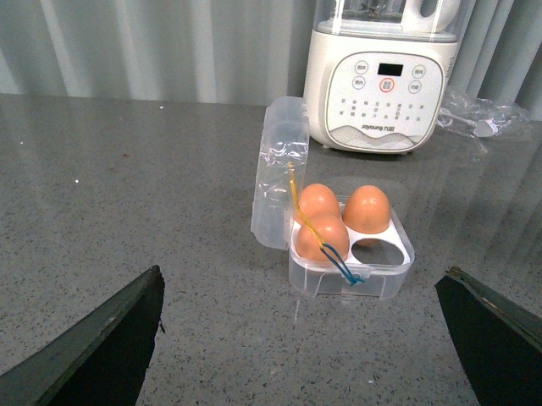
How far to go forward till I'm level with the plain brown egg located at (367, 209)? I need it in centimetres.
18.1 cm
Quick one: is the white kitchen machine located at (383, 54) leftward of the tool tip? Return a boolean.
false
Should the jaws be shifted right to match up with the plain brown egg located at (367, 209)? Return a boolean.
true
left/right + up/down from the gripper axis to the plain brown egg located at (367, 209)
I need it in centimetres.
right: 7.7 cm and down: 8.1 cm
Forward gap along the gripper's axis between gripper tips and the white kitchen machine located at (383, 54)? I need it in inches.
15.5 in
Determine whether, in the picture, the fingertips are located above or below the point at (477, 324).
above
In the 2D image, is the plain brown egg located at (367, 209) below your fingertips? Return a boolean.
false
